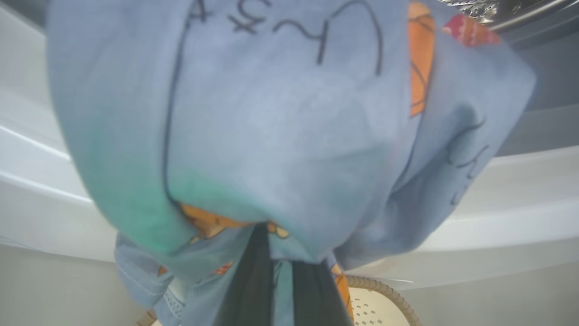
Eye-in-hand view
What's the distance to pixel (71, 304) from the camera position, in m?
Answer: 0.248 meters
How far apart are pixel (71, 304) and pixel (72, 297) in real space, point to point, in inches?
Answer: 0.3 inches
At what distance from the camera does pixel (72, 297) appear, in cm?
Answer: 25.2 centimeters
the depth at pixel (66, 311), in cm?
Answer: 24.3 centimeters
